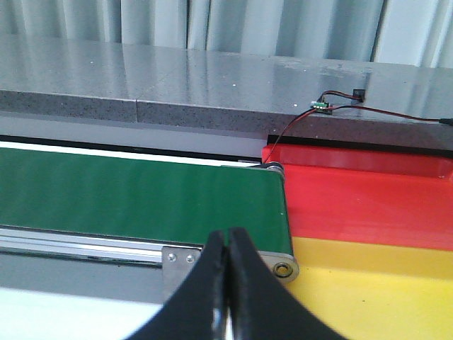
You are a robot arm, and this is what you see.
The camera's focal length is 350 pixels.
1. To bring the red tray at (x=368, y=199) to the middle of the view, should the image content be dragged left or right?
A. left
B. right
A
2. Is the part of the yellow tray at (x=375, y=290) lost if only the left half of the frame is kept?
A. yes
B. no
A
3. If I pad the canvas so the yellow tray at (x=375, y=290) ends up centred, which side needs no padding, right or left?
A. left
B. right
A
